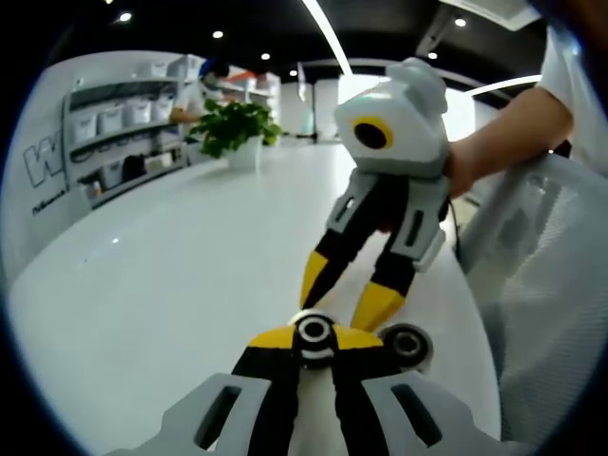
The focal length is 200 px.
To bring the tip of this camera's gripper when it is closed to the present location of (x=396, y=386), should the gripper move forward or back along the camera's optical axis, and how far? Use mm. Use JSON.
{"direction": "back", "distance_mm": 64}

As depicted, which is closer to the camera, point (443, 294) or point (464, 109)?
point (443, 294)

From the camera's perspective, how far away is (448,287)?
0.564ft

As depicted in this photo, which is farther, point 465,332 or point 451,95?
point 451,95

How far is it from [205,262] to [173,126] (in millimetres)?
2950

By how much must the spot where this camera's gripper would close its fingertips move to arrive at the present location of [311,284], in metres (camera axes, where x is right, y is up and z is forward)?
(-0.003, 0.020, 0.039)

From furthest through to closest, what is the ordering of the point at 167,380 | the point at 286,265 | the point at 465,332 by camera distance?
the point at 286,265 → the point at 465,332 → the point at 167,380

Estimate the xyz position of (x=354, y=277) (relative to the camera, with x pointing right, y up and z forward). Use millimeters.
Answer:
(44, -44, 197)

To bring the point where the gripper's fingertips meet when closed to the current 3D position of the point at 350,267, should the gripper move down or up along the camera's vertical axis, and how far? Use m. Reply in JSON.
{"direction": "up", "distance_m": 0.023}

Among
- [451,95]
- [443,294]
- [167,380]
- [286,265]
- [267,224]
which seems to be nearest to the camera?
[167,380]

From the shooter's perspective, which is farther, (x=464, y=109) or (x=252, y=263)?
(x=464, y=109)

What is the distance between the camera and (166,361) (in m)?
0.10

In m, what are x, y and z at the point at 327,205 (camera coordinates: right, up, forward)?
(0.031, 0.053, 0.372)

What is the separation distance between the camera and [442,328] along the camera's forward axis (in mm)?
131

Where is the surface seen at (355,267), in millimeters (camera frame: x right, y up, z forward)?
(48, -35, 212)

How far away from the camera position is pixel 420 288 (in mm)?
177

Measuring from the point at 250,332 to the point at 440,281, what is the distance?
193 mm

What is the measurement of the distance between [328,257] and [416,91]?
13.6cm

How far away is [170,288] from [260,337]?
15.0 centimetres

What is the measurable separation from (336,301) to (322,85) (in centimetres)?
559.7

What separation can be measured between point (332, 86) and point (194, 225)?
5.39 meters

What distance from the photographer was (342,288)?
185mm

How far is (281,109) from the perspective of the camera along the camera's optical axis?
4.49 m

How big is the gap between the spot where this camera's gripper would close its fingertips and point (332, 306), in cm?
5.2

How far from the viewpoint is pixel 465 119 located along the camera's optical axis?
3320 mm

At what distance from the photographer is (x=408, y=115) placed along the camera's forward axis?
0.09 meters

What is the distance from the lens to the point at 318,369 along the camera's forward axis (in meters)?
0.11
